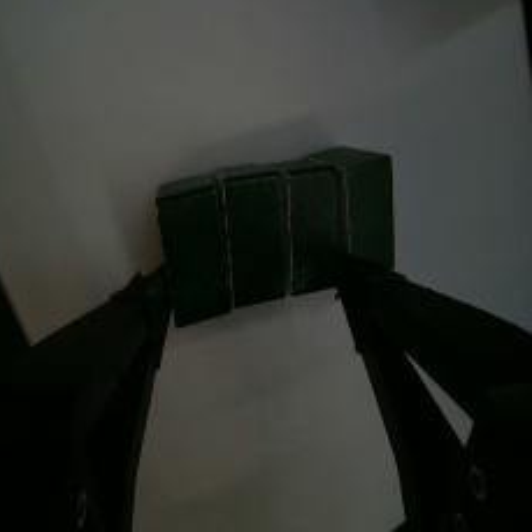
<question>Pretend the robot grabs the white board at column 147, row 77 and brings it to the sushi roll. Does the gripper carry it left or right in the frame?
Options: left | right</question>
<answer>right</answer>
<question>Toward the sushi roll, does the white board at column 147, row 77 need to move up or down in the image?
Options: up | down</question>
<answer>down</answer>
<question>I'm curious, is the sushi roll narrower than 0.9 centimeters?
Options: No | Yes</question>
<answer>No</answer>
